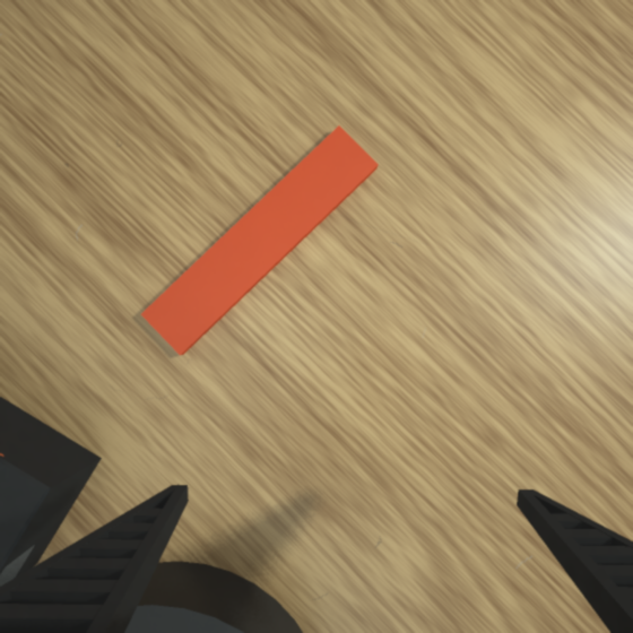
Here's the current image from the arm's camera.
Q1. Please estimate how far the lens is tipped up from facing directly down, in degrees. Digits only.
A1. 2

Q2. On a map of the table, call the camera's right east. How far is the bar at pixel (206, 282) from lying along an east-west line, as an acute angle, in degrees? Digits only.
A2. 44

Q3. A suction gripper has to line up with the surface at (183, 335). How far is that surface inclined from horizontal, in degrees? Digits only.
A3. 0

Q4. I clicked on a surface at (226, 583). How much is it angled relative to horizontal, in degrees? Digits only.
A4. 90

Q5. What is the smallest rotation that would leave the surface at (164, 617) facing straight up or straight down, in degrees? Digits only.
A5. 0

